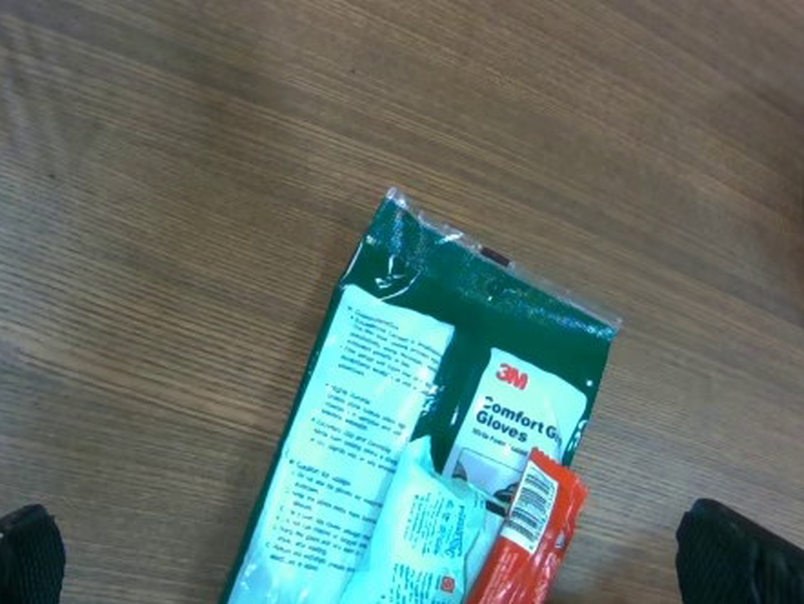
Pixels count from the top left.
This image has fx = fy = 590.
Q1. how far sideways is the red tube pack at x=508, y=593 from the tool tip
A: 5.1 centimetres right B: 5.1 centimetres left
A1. A

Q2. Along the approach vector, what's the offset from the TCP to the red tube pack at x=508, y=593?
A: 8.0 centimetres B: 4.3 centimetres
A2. A

